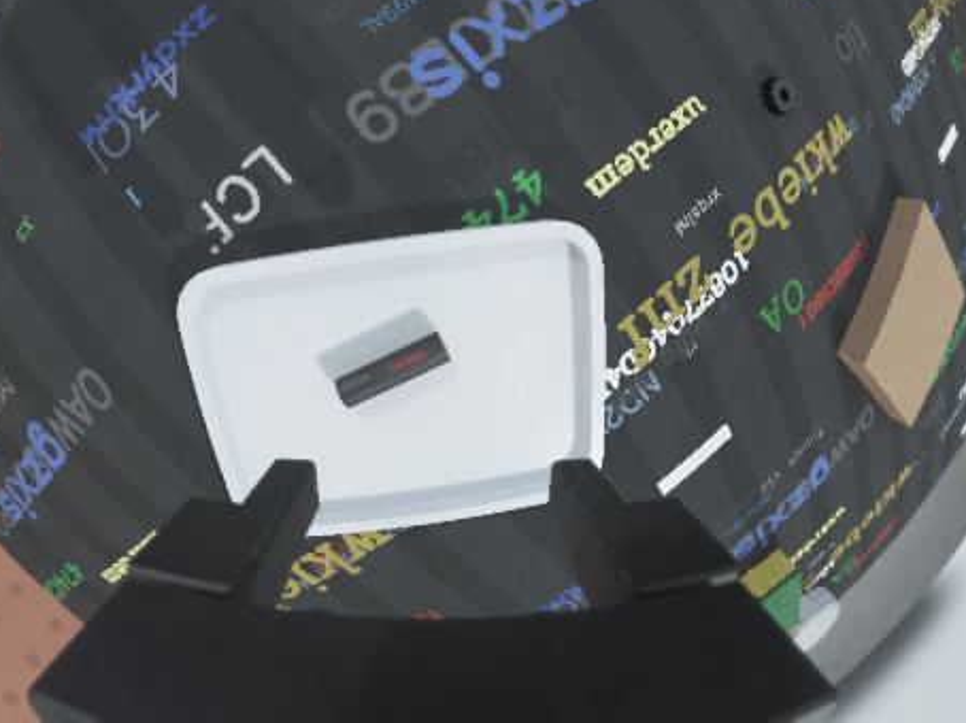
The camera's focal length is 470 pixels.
Which of the two, the battery @ 392,371 or the gear @ 777,96, is closer to the fingers of the gripper?
The battery
Compute the x-y correction (gripper frame, no approach) needed to point the gripper at the box @ 905,313. Roughly is fine.
Right by 33 centimeters, up by 4 centimeters
Tell me the sideways distance I'd have to cover to line up with the sponge @ 777,587. Roughly is fine.
Right by 27 centimeters
side-to-side offset of the spot at pixel 256,37 from fingertips
Roughly is fine.
Left by 8 centimeters
